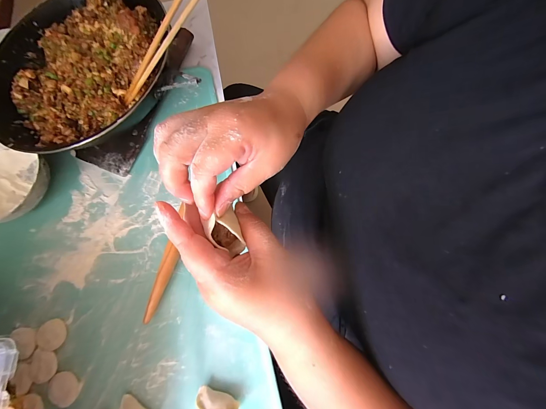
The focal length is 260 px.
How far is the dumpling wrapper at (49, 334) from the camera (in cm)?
36.3
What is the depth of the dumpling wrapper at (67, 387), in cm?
34.5
